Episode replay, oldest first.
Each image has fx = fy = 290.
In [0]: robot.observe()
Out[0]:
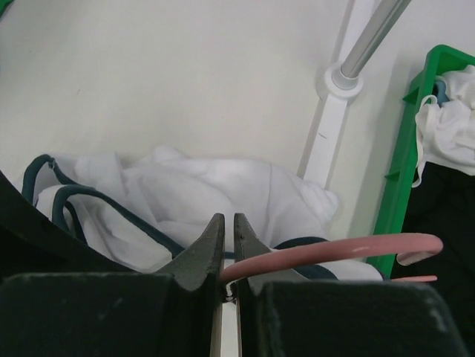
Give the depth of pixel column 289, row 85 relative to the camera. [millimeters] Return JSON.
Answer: {"result_mm": 410}
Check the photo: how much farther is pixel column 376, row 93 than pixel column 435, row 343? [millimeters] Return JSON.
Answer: {"result_mm": 391}
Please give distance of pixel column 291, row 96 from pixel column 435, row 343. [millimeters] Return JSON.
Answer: {"result_mm": 403}
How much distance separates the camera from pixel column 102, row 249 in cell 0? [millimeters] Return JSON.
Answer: {"result_mm": 252}
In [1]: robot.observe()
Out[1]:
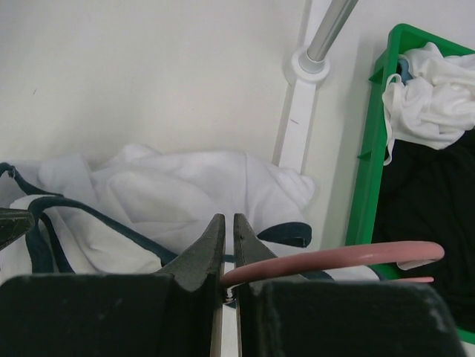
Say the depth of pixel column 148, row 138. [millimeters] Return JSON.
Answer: {"result_mm": 358}
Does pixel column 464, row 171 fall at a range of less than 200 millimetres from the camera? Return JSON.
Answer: {"result": false}
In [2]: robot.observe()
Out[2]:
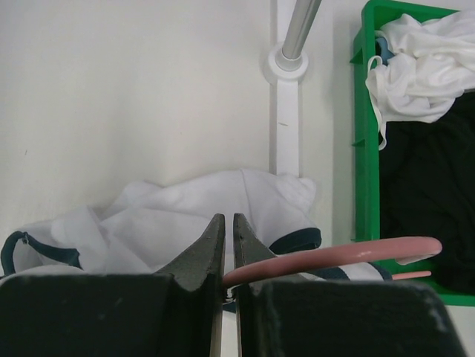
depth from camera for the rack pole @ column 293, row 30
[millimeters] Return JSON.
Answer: {"result_mm": 321}
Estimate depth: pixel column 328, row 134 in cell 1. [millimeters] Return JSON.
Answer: {"result_mm": 401}
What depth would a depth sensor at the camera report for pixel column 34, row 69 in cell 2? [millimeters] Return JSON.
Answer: {"result_mm": 374}
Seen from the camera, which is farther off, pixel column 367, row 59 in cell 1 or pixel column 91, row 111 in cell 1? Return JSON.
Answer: {"result": "pixel column 367, row 59 in cell 1"}
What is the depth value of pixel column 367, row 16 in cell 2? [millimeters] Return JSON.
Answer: {"result_mm": 369}
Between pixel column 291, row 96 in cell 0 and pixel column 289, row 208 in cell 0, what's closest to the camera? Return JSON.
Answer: {"result": "pixel column 289, row 208 in cell 0"}
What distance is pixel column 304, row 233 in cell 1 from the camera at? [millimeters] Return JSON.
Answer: {"result_mm": 311}
